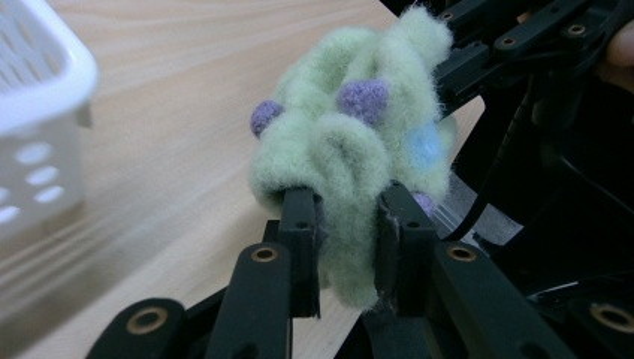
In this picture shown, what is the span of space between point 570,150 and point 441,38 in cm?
20.3

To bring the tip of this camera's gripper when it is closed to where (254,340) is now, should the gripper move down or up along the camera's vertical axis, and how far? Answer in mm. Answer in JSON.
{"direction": "down", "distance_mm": 16}

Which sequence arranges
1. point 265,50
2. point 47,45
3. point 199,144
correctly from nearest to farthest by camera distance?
point 47,45 → point 199,144 → point 265,50

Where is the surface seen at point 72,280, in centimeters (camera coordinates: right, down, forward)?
(-10.2, 4.2, 13.4)

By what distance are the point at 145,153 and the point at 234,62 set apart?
108mm

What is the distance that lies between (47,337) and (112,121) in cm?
10.8

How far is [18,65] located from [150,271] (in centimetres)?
9.7

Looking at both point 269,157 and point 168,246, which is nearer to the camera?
point 269,157

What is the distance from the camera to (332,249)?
9.7 centimetres

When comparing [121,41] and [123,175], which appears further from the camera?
[121,41]

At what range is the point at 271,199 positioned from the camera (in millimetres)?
96

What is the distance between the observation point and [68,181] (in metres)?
0.13

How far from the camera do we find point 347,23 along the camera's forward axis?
14.49 inches

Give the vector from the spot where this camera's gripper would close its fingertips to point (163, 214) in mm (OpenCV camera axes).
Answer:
(-88, 10, 52)

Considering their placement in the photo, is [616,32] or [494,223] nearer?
[616,32]

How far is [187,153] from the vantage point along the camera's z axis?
19.0 cm

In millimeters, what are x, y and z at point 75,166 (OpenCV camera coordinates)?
(-93, -5, 124)

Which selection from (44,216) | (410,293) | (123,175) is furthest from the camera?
(123,175)

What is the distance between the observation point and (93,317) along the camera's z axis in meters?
0.13

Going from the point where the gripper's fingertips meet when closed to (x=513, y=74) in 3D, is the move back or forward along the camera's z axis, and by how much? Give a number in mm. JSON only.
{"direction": "forward", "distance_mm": 27}

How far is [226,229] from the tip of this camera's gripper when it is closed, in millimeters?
89

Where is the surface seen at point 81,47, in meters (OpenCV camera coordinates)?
(-0.071, -0.040, 0.096)

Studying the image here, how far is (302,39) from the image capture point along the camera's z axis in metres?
0.31

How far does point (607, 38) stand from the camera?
5.40 inches

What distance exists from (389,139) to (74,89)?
3.52 inches

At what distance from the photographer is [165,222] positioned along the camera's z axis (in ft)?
0.54
